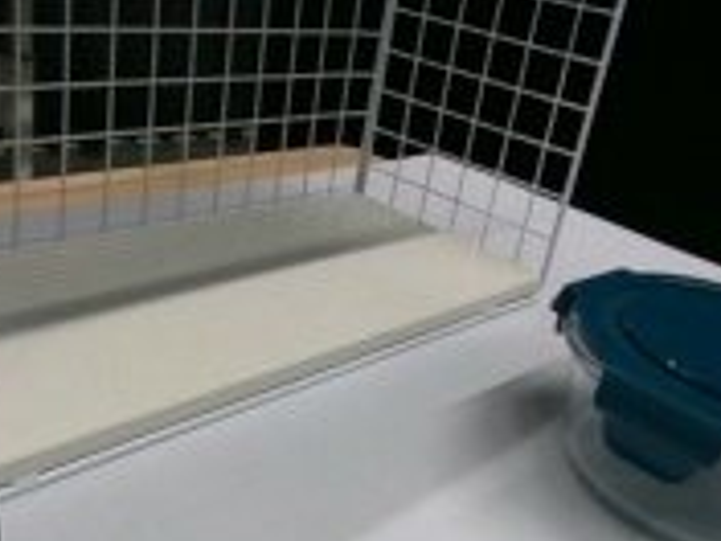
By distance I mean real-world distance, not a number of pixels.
| straight-line distance pixel (149, 395) to pixel (18, 243) | 160 mm. |
| distance camera to pixel (18, 243) | 457 mm. |
| pixel (149, 395) camera depth | 343 mm. |
| point-to-point distance pixel (346, 407)–pixel (641, 186) | 703 mm. |
| pixel (542, 452) camera depth | 385 mm. |
